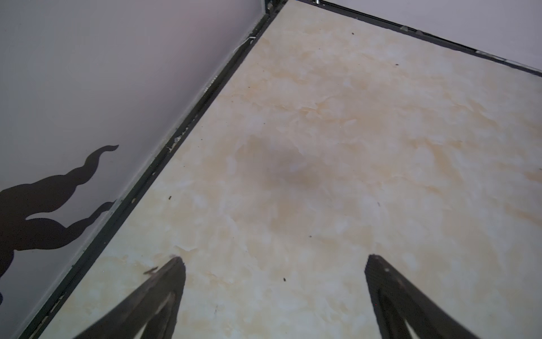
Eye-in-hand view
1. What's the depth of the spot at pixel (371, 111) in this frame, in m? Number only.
0.269
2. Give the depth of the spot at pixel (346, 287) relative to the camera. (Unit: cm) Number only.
19.4
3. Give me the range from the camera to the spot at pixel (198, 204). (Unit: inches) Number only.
9.1
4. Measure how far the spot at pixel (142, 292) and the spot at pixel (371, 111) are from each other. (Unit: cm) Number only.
29.6
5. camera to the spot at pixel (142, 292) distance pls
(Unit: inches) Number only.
2.6
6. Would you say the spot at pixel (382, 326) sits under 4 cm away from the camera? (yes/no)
No.
